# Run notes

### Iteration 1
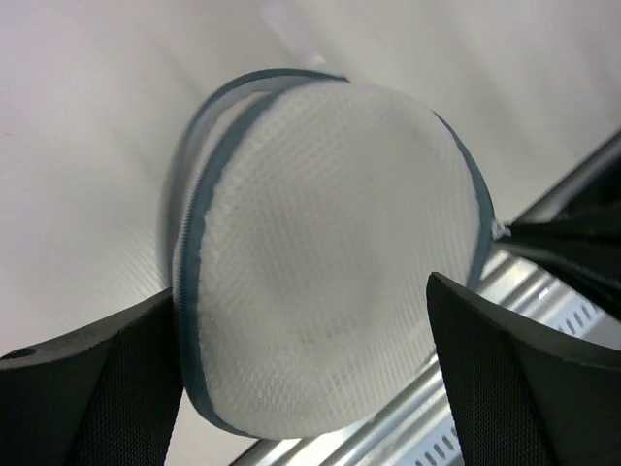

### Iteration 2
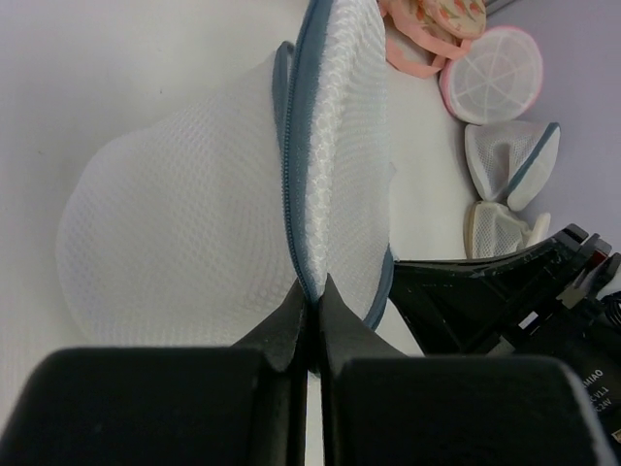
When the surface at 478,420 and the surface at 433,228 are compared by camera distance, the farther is the surface at 433,228.
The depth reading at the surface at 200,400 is 3.2 centimeters.
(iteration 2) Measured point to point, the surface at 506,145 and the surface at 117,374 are 64.4 centimeters apart.
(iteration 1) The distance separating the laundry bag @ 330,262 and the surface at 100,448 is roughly 9.4 centimeters.
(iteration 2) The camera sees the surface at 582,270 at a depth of 17.0 centimeters.
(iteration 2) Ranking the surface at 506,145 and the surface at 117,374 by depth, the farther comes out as the surface at 506,145.
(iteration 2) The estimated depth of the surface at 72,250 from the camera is 21.9 centimeters.
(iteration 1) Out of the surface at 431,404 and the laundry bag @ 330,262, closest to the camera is the laundry bag @ 330,262.
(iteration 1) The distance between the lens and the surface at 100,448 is 7.9 centimeters.
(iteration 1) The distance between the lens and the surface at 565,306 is 37.1 centimeters.
